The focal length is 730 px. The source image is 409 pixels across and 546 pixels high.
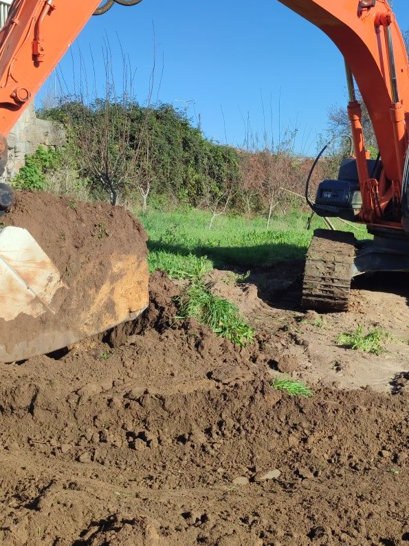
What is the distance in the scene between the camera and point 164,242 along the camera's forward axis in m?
11.8

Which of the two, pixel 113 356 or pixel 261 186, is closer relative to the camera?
pixel 113 356

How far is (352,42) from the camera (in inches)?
313

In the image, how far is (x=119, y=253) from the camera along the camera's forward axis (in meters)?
5.55

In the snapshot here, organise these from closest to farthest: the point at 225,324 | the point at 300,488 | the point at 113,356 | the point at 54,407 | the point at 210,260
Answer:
the point at 300,488, the point at 54,407, the point at 113,356, the point at 225,324, the point at 210,260

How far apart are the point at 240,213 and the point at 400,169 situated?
14371 millimetres

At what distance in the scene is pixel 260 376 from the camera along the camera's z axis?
5.76 m

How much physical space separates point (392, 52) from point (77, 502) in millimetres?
6353

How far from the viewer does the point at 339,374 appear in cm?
647

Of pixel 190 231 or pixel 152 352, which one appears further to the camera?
pixel 190 231

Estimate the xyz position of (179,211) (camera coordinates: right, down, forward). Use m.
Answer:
(-0.67, -1.69, 20.23)

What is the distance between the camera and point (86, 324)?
17.1 ft

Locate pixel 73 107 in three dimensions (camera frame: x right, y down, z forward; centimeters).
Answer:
(-317, -401, 1788)

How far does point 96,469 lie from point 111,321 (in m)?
1.30

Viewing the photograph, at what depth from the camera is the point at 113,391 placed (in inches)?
205

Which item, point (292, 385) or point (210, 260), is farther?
point (210, 260)

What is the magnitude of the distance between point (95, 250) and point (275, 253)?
286 inches

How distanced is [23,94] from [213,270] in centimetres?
523

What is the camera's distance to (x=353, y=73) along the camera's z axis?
8351 millimetres

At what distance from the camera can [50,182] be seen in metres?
15.3

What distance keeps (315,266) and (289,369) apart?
2118 mm

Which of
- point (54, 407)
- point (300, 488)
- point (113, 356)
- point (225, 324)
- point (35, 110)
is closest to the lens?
point (300, 488)

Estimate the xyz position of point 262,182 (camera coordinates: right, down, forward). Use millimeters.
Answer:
(1800, -2826, 22611)
